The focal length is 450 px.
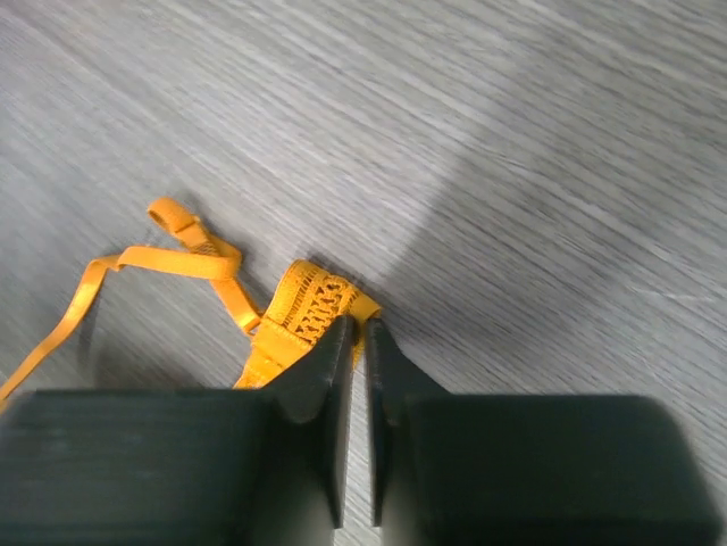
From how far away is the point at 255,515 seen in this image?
0.145 feet

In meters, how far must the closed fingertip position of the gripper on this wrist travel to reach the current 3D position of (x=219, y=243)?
0.062

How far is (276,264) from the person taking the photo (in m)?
0.162

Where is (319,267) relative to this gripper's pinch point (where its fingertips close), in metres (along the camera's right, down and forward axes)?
(-0.013, -0.020, 0.004)

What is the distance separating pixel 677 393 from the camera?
0.119 metres

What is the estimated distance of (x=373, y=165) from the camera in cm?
13.8

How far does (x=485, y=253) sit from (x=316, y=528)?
0.283 ft

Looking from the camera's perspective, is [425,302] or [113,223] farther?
[113,223]

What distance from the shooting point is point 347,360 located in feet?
0.404

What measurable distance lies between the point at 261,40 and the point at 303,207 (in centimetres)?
5.5

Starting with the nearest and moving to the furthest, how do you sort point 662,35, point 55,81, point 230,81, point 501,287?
point 662,35
point 501,287
point 230,81
point 55,81

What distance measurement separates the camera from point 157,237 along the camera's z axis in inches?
7.22

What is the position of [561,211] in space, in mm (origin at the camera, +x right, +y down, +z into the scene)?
(53, -17, 120)

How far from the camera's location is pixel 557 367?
0.131 meters

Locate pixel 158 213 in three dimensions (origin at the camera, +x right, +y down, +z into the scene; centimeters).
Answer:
(-7.9, -2.3, 16.9)

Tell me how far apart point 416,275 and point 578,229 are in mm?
49

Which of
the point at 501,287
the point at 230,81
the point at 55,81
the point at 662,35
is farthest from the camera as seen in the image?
the point at 55,81

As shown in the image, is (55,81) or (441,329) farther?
(55,81)

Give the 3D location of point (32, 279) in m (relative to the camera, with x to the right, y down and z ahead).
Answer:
(-0.171, 0.003, 0.227)

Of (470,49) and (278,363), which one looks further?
(278,363)

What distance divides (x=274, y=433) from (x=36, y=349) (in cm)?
25.0

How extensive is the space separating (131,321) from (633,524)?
0.703ft

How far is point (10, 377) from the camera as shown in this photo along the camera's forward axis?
26.0 centimetres

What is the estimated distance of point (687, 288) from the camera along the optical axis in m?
0.112

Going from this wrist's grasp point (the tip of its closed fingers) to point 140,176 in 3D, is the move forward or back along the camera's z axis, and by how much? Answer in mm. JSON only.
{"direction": "forward", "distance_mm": 30}

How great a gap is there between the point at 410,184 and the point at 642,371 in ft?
0.275

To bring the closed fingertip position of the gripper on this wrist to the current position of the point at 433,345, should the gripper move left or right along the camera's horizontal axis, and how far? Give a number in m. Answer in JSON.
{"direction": "right", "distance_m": 0.025}
